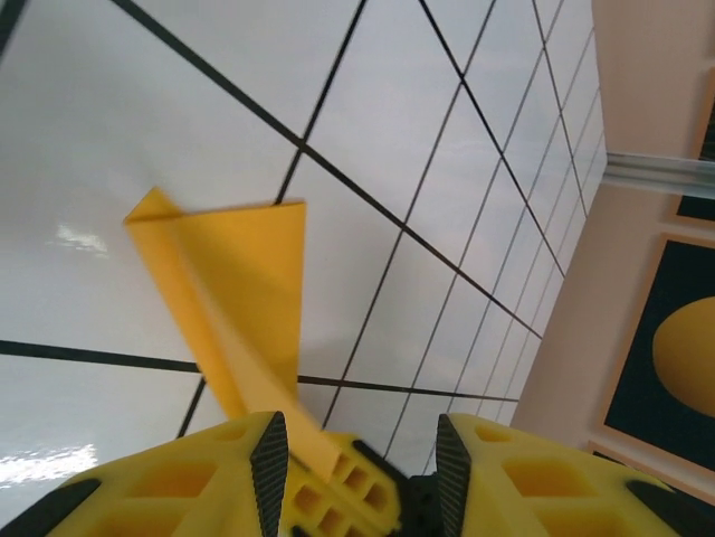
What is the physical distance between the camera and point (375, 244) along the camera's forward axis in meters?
0.249

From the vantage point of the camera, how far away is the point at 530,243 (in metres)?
0.485

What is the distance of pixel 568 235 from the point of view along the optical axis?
616mm

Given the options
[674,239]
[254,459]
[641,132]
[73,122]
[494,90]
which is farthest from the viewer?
[674,239]

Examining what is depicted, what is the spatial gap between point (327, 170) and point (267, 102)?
4.5 centimetres

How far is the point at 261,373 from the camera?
0.180m

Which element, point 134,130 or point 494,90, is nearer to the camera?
point 134,130

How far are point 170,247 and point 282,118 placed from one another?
0.067 meters

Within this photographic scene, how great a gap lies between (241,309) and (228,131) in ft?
0.234

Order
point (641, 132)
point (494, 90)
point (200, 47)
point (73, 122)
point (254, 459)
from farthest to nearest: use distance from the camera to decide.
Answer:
point (641, 132) → point (494, 90) → point (200, 47) → point (73, 122) → point (254, 459)

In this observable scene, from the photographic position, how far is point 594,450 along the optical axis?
25.89 inches

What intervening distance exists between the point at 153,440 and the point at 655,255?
2.516ft

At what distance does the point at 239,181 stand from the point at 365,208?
0.083 metres

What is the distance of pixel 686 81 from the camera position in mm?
521

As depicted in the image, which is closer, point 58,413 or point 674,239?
point 58,413

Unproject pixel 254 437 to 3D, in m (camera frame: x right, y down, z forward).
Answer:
(-0.018, 0.029, 0.077)

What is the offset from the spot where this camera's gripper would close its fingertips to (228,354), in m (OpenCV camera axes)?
(-0.052, -0.001, 0.082)

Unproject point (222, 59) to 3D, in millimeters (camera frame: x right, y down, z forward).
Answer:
(-45, -71, 148)

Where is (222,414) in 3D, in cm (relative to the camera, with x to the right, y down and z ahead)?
(-5.8, 6.3, 19.3)

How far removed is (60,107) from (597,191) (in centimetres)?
81.2

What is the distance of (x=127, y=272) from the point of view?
14.2 cm

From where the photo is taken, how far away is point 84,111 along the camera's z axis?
12.0 cm

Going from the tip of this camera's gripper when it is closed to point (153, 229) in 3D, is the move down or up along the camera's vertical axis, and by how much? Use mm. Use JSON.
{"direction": "up", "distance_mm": 48}

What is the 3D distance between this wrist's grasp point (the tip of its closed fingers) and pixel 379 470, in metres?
0.113

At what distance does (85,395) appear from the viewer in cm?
14.2

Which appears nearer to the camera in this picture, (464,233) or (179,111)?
(179,111)

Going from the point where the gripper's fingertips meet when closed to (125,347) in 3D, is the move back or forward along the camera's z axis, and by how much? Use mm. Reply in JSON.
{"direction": "forward", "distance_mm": 55}
